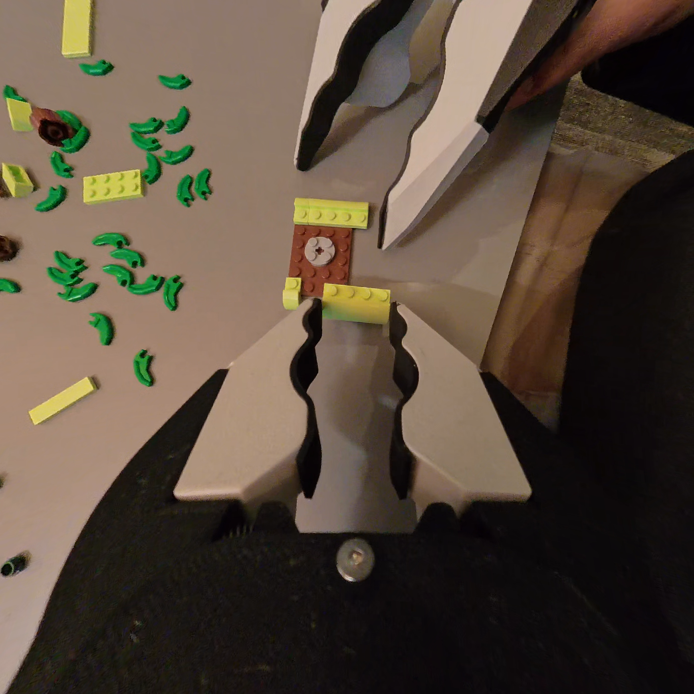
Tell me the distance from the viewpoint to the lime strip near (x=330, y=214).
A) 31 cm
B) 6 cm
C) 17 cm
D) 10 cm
C)
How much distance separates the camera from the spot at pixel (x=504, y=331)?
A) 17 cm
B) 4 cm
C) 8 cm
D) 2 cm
A)
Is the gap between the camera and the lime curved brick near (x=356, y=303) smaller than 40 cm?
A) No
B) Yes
B)
